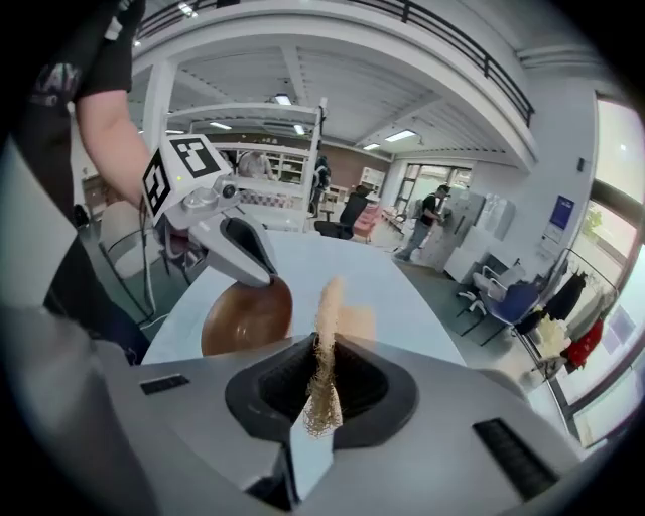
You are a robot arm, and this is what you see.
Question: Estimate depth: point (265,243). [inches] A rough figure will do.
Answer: I'd say 7 inches.

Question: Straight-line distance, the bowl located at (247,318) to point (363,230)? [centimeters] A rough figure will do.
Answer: About 315 centimeters, straight-line.

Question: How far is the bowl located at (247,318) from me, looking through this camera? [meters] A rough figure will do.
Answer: The camera is 0.17 meters from the bowl located at (247,318).

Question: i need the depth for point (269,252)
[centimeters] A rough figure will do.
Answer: Close to 18 centimeters.

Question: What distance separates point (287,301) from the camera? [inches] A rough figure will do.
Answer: The depth is 6 inches.

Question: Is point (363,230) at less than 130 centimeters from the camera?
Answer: No

